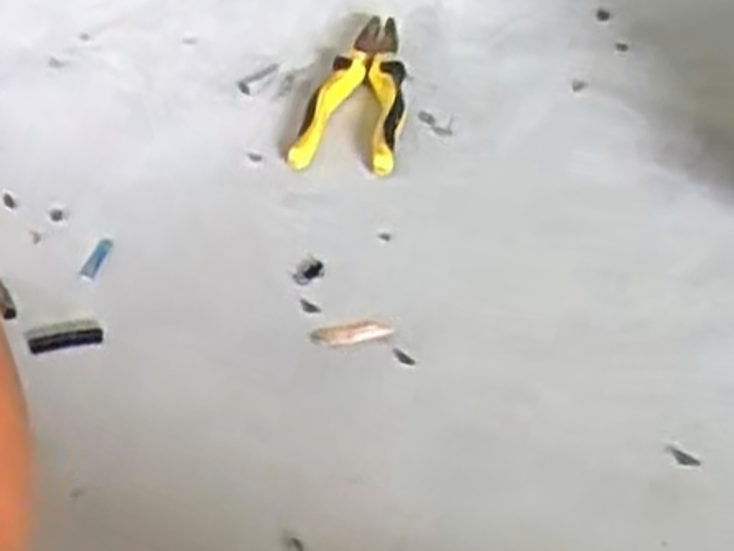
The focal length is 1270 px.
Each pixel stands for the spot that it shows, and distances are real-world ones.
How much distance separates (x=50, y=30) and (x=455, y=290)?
1.370 ft

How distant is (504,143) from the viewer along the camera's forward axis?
865mm

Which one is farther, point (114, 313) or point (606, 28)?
point (606, 28)

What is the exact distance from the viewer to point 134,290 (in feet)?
2.485

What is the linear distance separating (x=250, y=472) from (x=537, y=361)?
0.168 metres

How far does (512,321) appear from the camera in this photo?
704 millimetres

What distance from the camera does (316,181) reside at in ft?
2.676

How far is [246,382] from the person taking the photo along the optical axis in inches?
27.16

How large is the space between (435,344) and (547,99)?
272 mm

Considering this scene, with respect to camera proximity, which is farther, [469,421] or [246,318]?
[246,318]

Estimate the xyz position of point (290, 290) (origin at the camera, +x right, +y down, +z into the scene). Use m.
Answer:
(-0.045, 0.009, 0.735)

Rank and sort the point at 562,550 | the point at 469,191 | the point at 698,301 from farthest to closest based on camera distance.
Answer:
1. the point at 469,191
2. the point at 698,301
3. the point at 562,550

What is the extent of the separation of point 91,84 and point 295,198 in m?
0.208

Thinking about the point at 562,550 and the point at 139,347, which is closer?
the point at 562,550

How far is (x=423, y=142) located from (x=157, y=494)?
33.4cm

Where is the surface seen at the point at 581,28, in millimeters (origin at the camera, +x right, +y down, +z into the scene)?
(163, -188, 972)

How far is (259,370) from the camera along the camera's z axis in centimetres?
69.6

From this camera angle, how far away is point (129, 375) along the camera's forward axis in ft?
2.257

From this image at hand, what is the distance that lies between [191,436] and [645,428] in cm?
23.2

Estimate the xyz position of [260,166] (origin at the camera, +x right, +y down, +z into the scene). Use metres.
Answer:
(-0.071, -0.072, 0.838)

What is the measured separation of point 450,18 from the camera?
0.988m

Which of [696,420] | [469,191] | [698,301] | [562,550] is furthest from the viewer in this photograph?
[469,191]

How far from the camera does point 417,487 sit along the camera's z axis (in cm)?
62.1
